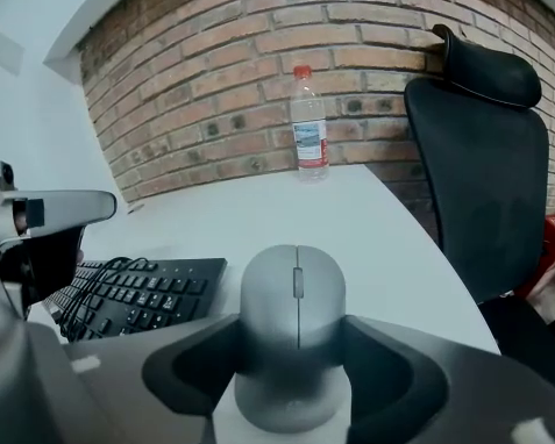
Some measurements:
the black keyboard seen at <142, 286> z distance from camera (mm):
155
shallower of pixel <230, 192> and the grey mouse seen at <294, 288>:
grey mouse seen at <294, 288>
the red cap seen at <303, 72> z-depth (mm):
265
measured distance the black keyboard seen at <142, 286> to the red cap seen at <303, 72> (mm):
397
